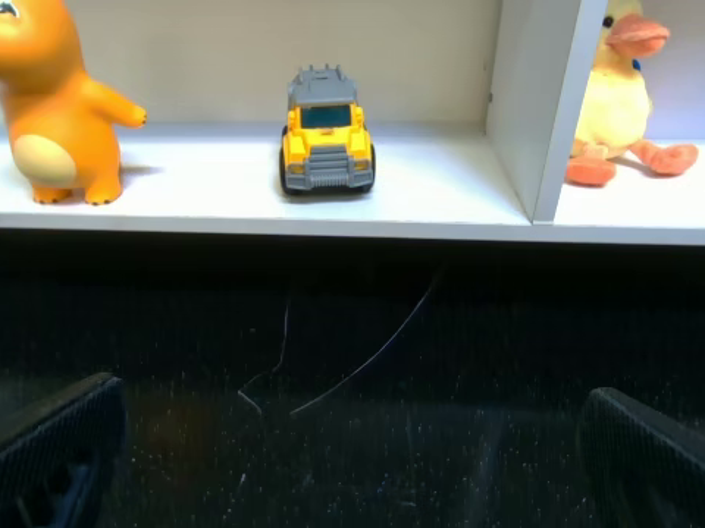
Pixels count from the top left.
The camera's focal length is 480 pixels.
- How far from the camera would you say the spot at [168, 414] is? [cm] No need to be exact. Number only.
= 28
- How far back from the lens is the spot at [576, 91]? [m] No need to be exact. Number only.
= 0.26
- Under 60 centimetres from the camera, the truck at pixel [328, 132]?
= yes
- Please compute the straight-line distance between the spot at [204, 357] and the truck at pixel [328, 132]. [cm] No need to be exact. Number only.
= 17
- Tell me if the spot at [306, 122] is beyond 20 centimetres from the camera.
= yes
